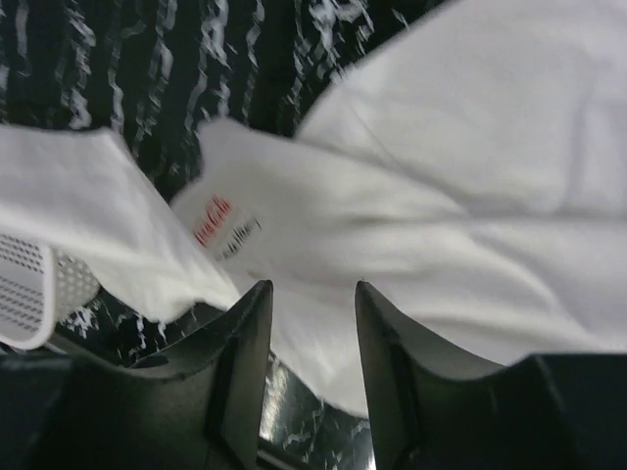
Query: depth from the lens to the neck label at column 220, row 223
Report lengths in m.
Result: 0.318
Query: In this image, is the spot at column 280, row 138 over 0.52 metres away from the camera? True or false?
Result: false
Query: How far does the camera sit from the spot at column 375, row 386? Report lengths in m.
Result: 0.101
